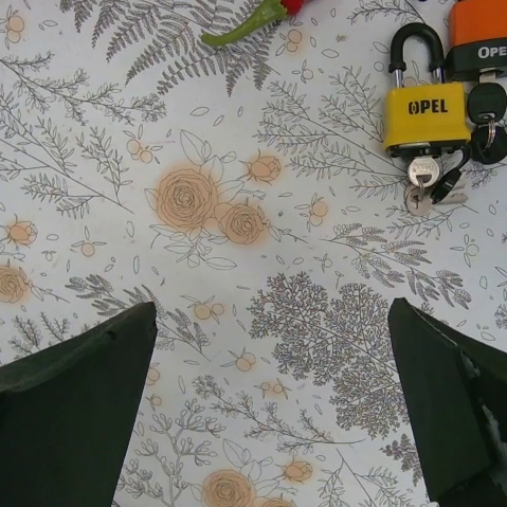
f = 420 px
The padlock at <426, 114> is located 0.161 meters from the end effector's fingertips.
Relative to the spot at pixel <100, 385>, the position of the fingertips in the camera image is higher.
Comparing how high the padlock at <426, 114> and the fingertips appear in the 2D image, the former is higher.
